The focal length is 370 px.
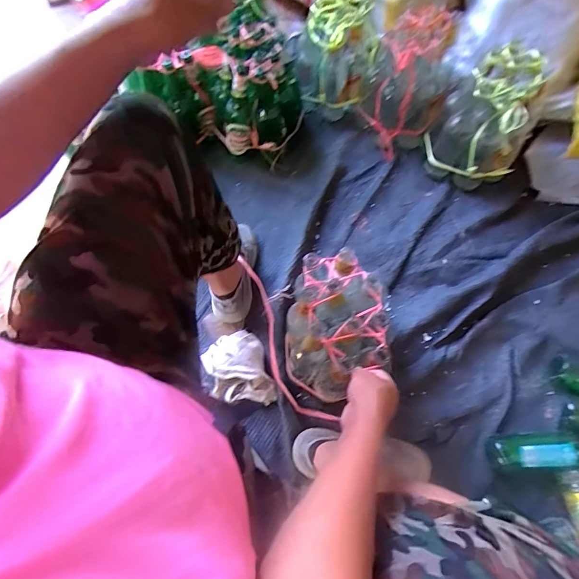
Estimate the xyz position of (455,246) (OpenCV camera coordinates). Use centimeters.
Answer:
(41.8, -10.7, 93.5)

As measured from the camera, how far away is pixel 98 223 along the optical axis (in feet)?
1.331

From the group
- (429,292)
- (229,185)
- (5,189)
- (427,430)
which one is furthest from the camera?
(229,185)

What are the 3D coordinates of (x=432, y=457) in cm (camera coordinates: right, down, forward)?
(29.4, 34.5, 76.9)

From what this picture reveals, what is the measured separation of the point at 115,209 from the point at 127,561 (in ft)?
1.080

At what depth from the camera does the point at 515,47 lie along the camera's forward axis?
849 millimetres

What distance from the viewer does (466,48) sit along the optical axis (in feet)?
3.272

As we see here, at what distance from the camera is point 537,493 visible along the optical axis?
2.403 feet

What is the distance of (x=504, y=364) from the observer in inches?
33.21

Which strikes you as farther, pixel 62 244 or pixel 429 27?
pixel 429 27

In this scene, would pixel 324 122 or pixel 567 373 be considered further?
pixel 324 122

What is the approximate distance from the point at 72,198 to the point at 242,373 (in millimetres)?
501

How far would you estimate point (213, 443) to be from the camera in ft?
1.073

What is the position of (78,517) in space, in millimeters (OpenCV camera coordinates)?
(-113, 122, 200)

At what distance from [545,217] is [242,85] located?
2.692ft

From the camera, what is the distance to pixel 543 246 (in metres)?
0.889

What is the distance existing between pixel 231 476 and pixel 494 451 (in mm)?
631

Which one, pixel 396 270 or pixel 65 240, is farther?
pixel 396 270

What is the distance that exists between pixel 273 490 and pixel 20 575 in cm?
30.7

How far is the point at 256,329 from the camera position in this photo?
34.92 inches

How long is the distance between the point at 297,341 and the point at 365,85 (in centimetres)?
77.9

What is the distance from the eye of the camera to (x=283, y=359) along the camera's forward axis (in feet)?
2.719

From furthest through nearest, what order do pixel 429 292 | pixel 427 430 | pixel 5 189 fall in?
1. pixel 429 292
2. pixel 427 430
3. pixel 5 189
